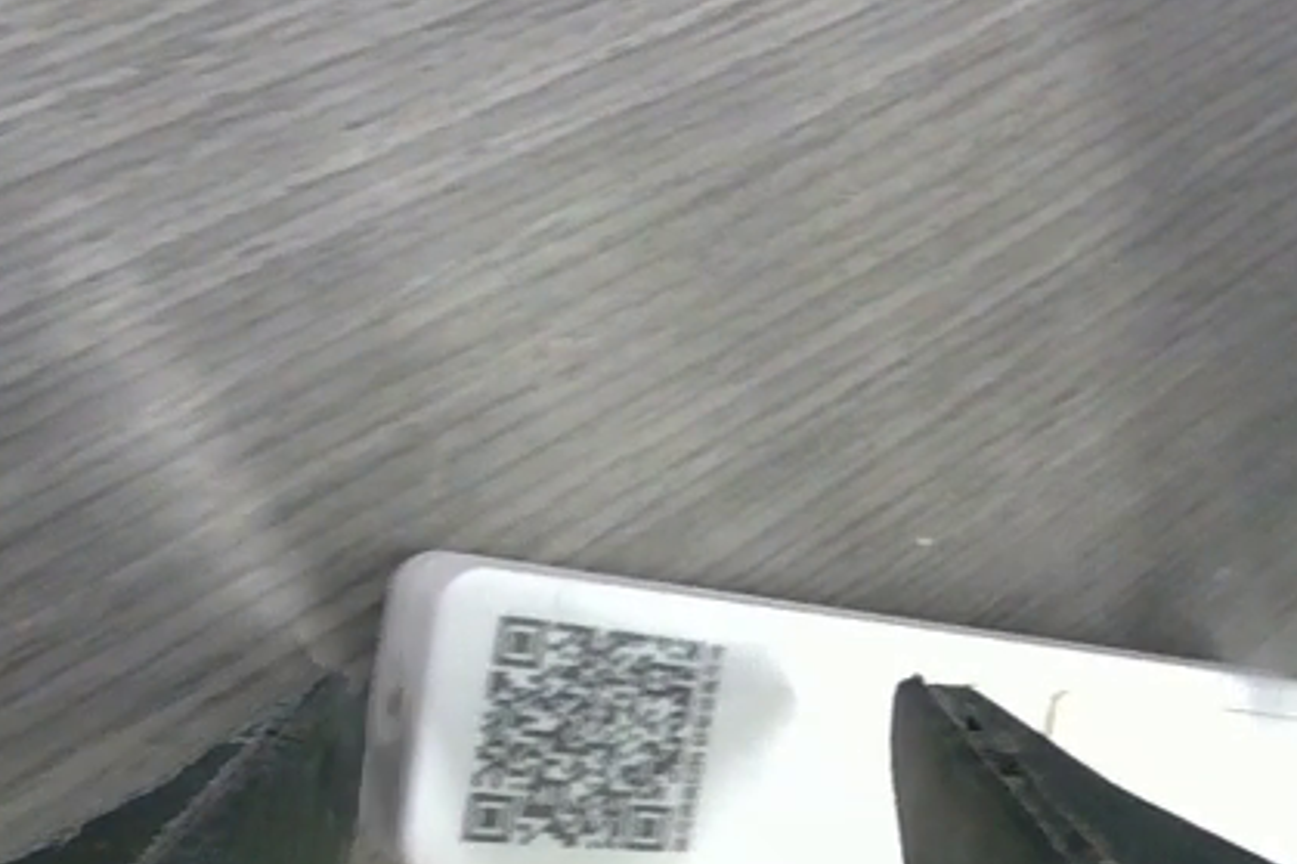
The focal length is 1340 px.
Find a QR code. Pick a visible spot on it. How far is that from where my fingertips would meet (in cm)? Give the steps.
Where the fingertips would meet: pixel (642, 707), depth: about 14.9 cm
QR code: pixel (602, 695), depth: about 15.4 cm
Forward = object depth - fingertip depth = 15.4 - 14.9 = 0.5 cm
Right of the fingertips: about -0.5 cm
Down from the fingertips: about -0.1 cm
Total distance = sqrt(forward^2 + right^2 + down^2) = sqrt(0.5^2 + (-0.5)^2 + (-0.1)^2) = 0.7 cm
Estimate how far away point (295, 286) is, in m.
0.153
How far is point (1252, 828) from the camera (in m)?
0.206
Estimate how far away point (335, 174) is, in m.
0.153
